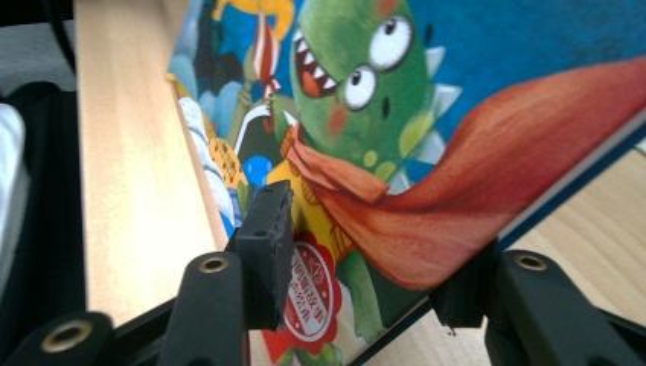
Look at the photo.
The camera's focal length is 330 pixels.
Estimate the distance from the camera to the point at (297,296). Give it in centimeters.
9.6 cm
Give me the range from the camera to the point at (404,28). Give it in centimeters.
7.2 cm
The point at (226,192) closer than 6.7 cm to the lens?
no
